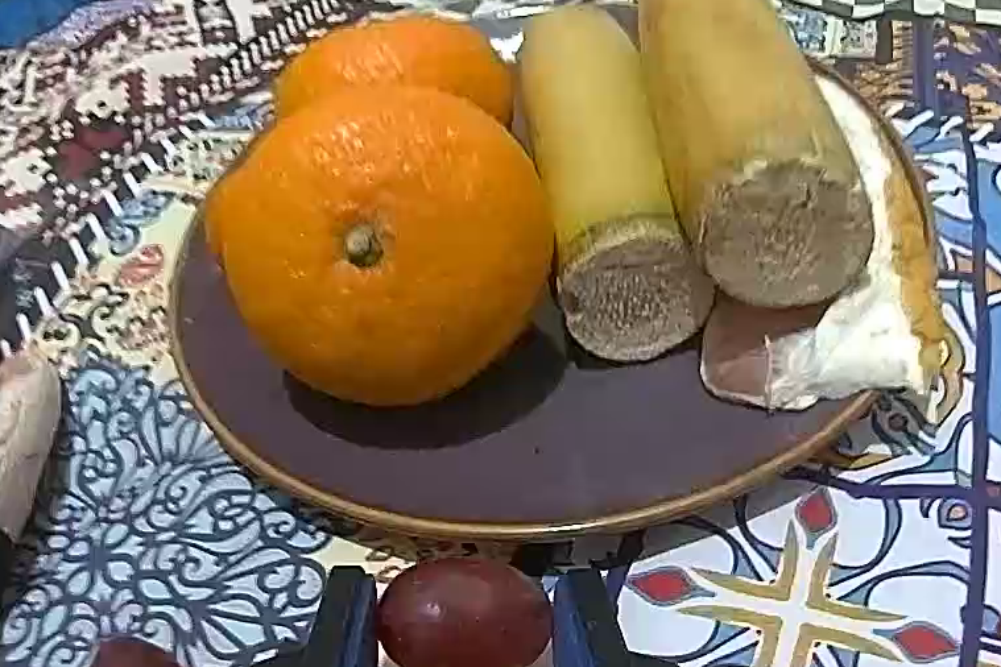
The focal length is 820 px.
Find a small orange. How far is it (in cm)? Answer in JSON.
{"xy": [388, 230], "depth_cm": 14.4}
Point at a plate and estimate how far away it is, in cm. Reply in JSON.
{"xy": [557, 444], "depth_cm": 16.6}
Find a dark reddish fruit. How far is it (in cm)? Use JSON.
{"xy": [454, 622], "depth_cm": 11.6}
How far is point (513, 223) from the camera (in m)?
0.15
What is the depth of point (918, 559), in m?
0.13
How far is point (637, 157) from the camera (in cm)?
17.1
